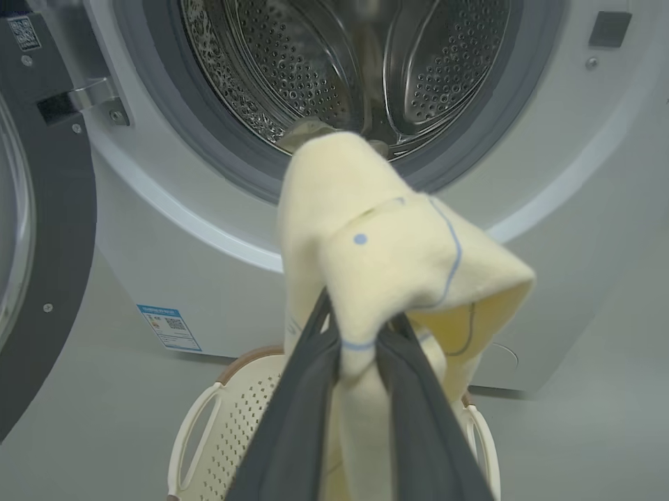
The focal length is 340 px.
1. How far into the scene is the washing machine door at pixel (63,229), counting from the camera?
approximately 279 millimetres
2. How much distance lies between the spot at (552,463) and the washing machine door at pixel (63,229), point to point?
approximately 596 millimetres
3. please estimate depth for the spot at (530,49)
approximately 219 millimetres
4. Can you measure the spot at (134,280) to the spot at (665,474)?
approximately 722 millimetres
5. How far off is the spot at (665,474) from whoever took this picture?
approximately 393 millimetres
6. closer to camera: the spot at (258,378) or the spot at (77,18)?
the spot at (77,18)
7. Distance of the spot at (211,116) from the lens?
approximately 343 millimetres
8. Estimate the camera's range to the spot at (552,463).
approximately 422 millimetres
